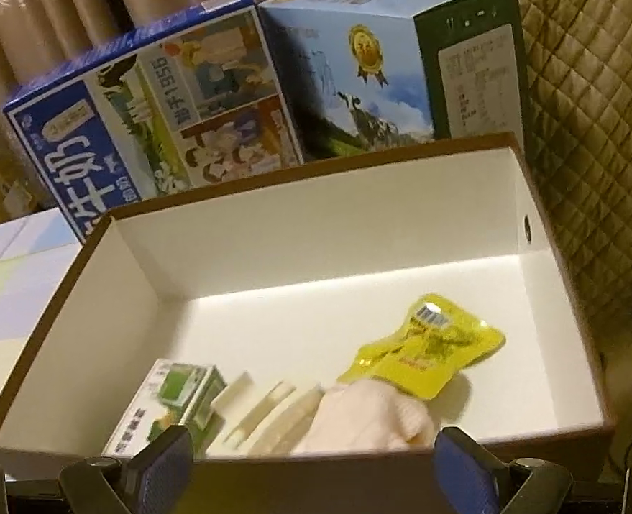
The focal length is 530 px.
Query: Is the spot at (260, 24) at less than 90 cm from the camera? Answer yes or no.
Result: Yes
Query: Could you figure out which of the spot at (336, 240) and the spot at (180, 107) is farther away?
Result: spot at (180, 107)
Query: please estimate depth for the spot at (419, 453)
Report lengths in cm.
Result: 20.1
